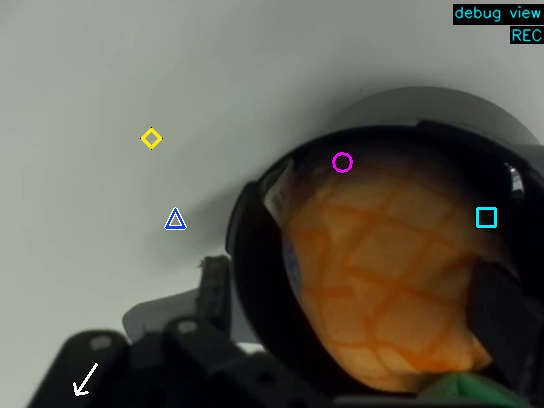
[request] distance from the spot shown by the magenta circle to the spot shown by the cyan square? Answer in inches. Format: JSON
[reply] {"estimate_in": 2.0}
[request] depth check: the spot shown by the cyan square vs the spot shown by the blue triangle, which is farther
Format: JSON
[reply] {"estimate": "spot shown by the blue triangle"}
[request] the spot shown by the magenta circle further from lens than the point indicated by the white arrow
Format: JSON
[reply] {"estimate": true}
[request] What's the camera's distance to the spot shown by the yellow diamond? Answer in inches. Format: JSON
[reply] {"estimate_in": 10.7}
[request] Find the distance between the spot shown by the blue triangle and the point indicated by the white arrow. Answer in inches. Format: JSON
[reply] {"estimate_in": 7.5}
